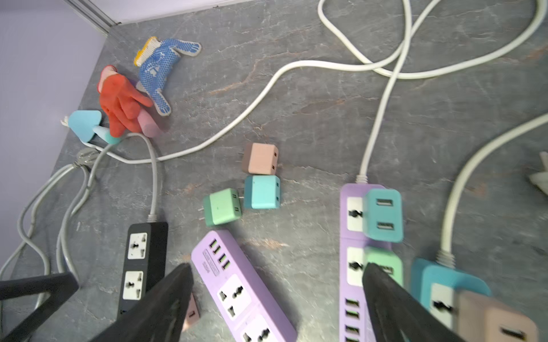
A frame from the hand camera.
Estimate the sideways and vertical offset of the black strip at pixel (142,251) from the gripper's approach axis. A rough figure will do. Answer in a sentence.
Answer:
You'd move 0.20 meters left and 0.15 meters down.
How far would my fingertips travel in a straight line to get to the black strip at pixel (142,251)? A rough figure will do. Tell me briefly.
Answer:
0.29 meters.
